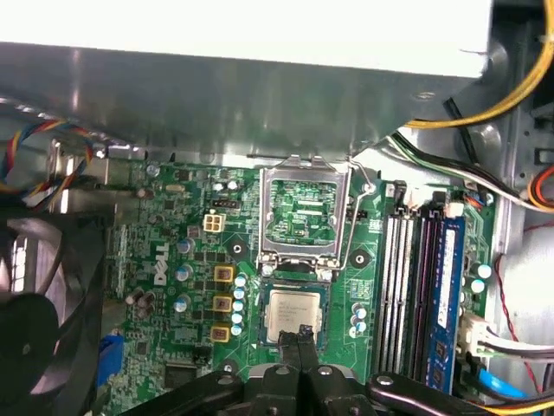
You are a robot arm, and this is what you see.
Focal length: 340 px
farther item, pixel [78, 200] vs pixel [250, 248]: pixel [250, 248]
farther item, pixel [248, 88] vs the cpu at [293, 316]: the cpu at [293, 316]
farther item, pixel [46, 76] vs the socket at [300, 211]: the socket at [300, 211]
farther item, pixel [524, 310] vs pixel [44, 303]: pixel [524, 310]
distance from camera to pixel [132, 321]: 21.3 centimetres
